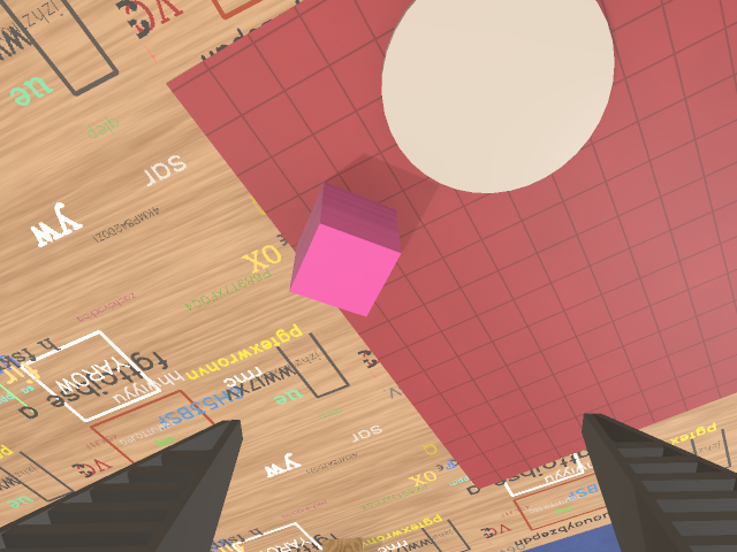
[request] Tell me the distance from the viewpoint to the block near (346, 251).
[reply] about 0.243 m
[request] Which one is deeper in the image, the spot at (447, 452) or the spot at (603, 46)?
[reply] the spot at (447, 452)
[request] Taking 0.58 m as the threshold, is the coaster near (496, 87) beyond it from the camera?
[reply] no
[request] Does the spot at (256, 68) appear closer to the camera than the spot at (28, 352) in this picture?
[reply] yes
[request] Going by depth from the camera, is the spot at (536, 472) the nearer one relative to the spot at (129, 184)?
[reply] no
